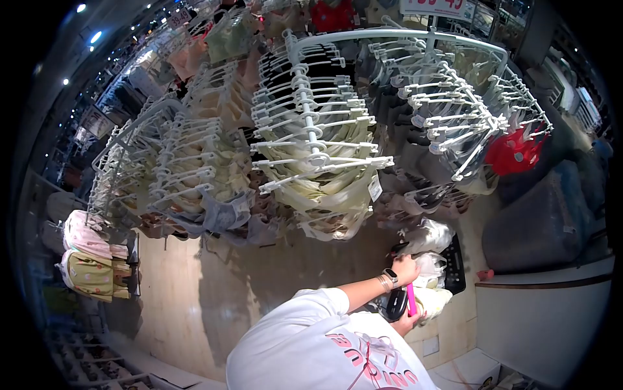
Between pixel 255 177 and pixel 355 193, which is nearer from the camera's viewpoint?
pixel 355 193

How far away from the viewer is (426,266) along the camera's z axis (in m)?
0.935

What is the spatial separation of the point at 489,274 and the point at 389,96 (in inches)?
60.42

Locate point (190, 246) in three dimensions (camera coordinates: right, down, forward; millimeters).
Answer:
(-1221, 441, 1646)

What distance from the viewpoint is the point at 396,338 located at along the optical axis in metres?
0.387

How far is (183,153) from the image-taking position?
58.7 centimetres

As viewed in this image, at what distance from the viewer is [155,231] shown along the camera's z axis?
898 millimetres

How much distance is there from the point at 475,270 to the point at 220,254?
2.130 m

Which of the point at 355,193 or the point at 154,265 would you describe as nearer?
the point at 355,193

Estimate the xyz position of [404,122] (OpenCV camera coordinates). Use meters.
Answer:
(0.250, -0.223, 0.489)

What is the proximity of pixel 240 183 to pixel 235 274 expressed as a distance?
122.7 centimetres

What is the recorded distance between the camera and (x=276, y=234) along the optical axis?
2.999 ft

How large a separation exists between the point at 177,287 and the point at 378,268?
192.4cm

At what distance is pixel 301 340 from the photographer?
0.238 m

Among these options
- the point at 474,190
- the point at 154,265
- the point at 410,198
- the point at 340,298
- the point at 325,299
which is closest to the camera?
the point at 325,299

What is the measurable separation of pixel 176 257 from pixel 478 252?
2.849m

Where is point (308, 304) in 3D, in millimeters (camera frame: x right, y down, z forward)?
(-14, 205, 361)

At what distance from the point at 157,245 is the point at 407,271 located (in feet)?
8.143

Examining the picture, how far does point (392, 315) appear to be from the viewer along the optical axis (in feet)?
1.663

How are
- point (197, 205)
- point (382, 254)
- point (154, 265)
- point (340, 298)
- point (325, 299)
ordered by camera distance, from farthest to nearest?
point (154, 265)
point (382, 254)
point (197, 205)
point (340, 298)
point (325, 299)

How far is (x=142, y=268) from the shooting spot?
1.737 metres

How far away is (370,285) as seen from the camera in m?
0.491
